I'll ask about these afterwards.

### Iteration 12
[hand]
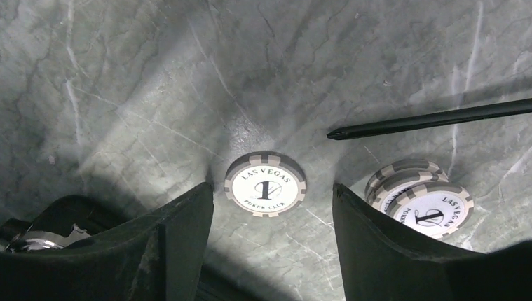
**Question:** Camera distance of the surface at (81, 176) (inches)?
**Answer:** 6.1 inches.


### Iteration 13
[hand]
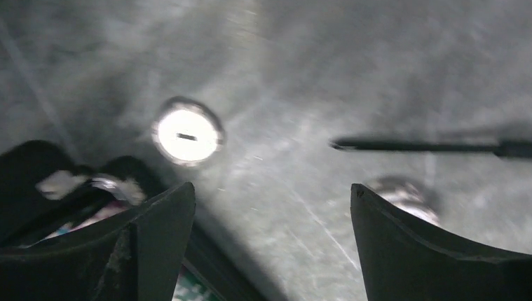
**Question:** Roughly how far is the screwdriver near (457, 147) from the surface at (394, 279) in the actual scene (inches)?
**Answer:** 3.7 inches.

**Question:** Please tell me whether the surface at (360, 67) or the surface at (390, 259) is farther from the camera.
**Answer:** The surface at (360, 67).

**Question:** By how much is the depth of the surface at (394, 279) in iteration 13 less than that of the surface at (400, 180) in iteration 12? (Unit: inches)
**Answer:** 1.8 inches.


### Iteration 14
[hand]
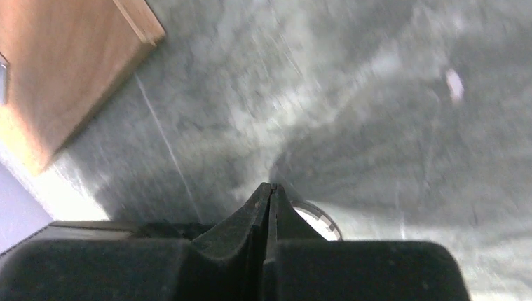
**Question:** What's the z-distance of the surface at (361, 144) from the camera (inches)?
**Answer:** 4.3 inches.

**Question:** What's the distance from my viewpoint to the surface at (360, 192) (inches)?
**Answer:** 4.8 inches.

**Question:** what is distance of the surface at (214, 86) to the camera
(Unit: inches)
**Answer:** 5.4 inches.

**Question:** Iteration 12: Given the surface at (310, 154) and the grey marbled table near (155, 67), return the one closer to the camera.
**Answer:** The grey marbled table near (155, 67).

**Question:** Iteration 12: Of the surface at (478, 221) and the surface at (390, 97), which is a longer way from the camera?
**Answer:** The surface at (478, 221).

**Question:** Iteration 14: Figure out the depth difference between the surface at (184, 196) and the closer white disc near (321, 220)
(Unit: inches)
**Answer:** 3.1 inches.

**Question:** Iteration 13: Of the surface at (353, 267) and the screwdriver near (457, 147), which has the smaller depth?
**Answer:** The screwdriver near (457, 147).

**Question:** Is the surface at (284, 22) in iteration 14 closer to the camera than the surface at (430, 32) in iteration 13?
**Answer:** Yes.

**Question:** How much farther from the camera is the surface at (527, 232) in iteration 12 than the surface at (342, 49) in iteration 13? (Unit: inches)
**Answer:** 0.9 inches.

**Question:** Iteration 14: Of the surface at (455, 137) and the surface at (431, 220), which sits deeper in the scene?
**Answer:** The surface at (431, 220).

